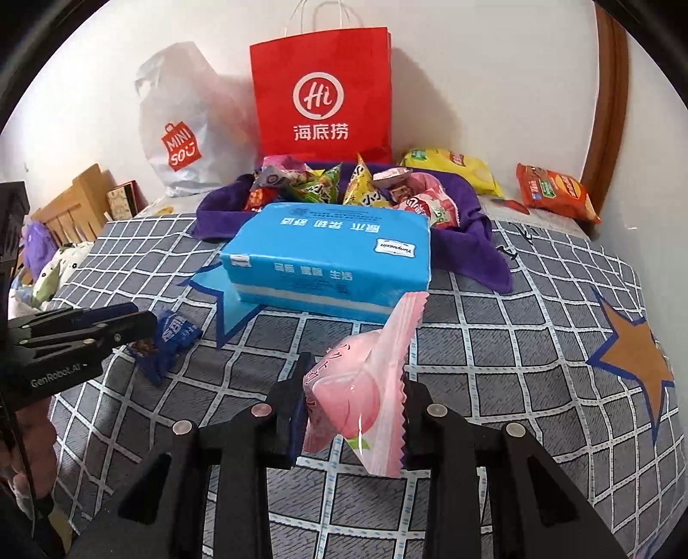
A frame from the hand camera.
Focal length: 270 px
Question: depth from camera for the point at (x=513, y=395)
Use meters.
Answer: About 0.149 meters from the camera.

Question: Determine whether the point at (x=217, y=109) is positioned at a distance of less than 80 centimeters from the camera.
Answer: Yes

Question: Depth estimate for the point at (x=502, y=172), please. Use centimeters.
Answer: That's 44.5 centimeters.

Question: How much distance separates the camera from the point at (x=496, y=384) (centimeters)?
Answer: 15.7 centimeters or so.

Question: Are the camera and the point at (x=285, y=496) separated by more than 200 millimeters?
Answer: No

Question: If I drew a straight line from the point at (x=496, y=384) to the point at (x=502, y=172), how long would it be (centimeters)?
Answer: Around 48.0 centimeters.

